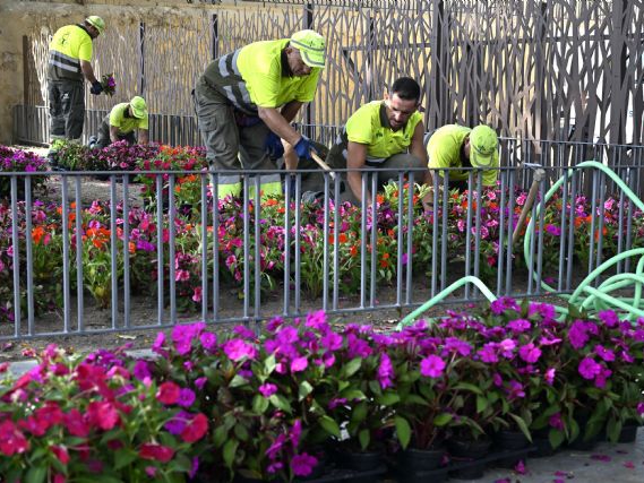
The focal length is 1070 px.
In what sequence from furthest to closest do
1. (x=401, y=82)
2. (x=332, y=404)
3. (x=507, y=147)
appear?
(x=507, y=147), (x=401, y=82), (x=332, y=404)

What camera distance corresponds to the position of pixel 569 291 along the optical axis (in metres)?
6.31

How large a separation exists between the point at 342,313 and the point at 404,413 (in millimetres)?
2624

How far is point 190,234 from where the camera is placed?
6.48m

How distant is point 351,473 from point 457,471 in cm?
41

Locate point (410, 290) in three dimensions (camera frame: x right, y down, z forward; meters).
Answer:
(0.48, 0.26, 5.78)

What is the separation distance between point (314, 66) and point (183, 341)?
14.4 ft

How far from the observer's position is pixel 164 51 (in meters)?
18.0

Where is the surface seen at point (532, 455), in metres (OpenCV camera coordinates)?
(0.72, 0.73, 3.66)

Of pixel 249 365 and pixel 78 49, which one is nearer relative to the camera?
pixel 249 365

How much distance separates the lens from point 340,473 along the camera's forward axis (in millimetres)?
3265

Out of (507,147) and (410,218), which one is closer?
(410,218)

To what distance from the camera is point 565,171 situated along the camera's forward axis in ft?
19.9

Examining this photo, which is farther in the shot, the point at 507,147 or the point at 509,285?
the point at 507,147

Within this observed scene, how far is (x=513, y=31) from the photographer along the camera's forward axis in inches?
423

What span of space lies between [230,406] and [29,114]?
1936 cm

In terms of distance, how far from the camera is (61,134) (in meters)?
15.1

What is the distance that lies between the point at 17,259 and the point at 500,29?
285 inches

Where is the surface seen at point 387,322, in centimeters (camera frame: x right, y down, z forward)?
(37, 46, 599)

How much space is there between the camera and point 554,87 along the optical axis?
10.6 m

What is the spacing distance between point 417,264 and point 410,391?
3568 millimetres

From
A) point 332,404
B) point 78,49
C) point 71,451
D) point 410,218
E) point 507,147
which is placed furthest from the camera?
point 78,49

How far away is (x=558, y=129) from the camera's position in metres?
10.2
